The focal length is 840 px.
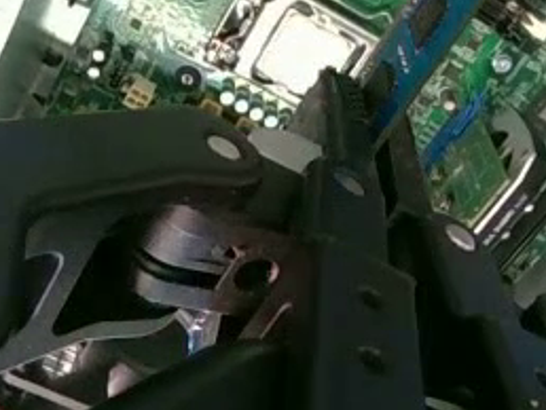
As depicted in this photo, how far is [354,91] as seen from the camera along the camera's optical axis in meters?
0.159

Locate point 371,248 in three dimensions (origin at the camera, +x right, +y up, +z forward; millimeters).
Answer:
(13, -6, 111)

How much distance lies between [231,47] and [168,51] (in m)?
0.028

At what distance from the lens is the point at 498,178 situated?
31.5cm

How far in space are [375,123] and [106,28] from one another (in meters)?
0.232

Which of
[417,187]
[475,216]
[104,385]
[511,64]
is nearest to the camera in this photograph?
[417,187]

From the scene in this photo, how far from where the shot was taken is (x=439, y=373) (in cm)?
10.7

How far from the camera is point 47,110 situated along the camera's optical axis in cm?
37.7

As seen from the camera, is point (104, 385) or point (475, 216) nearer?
point (104, 385)

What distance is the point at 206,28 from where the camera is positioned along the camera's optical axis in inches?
13.94

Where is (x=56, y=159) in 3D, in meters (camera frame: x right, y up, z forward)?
(-0.025, 0.005, 0.097)

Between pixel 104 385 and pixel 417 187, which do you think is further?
pixel 104 385

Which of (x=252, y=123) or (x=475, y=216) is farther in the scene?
(x=252, y=123)

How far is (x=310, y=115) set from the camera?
0.156 meters

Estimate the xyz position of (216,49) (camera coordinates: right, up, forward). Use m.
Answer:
(-0.024, 0.066, 0.355)

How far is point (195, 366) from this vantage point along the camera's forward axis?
0.279 feet

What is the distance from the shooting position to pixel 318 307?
0.090m

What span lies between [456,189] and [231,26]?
115 millimetres

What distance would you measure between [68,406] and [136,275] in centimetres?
17.8

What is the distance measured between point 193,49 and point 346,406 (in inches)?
11.66

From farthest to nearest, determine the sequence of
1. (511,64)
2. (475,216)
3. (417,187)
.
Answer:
(511,64) > (475,216) > (417,187)

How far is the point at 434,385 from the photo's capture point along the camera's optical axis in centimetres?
10.8

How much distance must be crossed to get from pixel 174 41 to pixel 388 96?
0.219m
